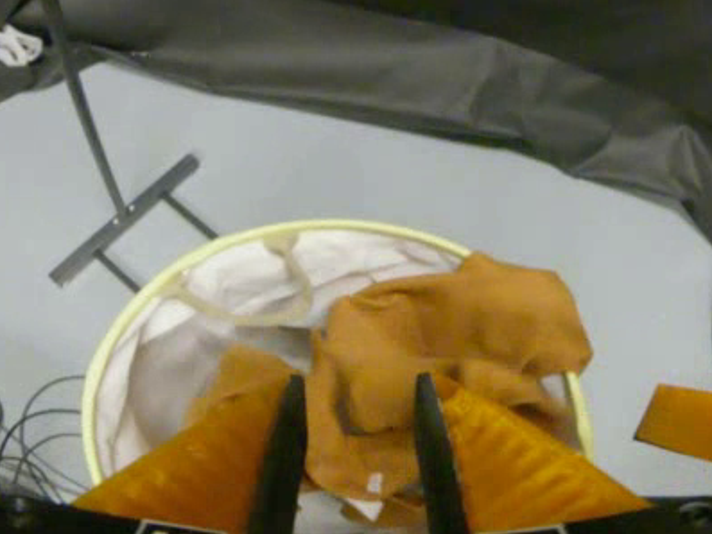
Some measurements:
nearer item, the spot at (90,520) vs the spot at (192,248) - the spot at (90,520)
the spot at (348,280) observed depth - 473 millimetres
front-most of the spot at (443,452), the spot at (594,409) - the spot at (443,452)
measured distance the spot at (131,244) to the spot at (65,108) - 310 millimetres
